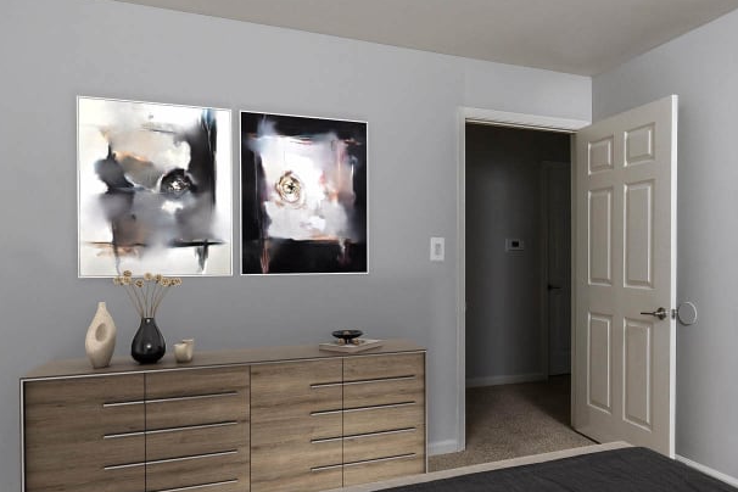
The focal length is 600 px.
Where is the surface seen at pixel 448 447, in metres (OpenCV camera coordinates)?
(0.52, 1.30, 3.77)

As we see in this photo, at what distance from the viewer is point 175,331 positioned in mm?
3370

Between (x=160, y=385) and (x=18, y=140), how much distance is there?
1399 mm

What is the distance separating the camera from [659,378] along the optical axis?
313 centimetres

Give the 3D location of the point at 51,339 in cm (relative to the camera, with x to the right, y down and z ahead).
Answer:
(-153, 47, 323)

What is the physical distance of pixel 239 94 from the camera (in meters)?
3.52

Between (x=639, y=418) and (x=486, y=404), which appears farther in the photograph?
(x=486, y=404)

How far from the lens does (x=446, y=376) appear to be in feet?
12.5

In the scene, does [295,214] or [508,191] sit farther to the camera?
[508,191]

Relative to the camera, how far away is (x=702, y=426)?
3136mm

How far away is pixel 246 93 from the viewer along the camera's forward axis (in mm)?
3529

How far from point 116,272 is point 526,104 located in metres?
2.68

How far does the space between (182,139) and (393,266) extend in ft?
4.43

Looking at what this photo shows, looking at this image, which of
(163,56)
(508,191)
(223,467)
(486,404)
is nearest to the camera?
(223,467)

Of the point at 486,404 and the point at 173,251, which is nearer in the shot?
the point at 173,251

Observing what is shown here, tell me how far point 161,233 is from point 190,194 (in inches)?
9.9

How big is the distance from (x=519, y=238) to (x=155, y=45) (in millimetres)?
3727

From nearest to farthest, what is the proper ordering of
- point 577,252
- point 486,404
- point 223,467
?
point 223,467, point 577,252, point 486,404

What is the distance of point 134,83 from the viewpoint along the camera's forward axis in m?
3.38

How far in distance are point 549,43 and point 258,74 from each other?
170 centimetres

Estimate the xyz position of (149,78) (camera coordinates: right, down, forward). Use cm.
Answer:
(-110, -85, 340)

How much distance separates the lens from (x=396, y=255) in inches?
147

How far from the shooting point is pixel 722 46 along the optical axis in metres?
3.05
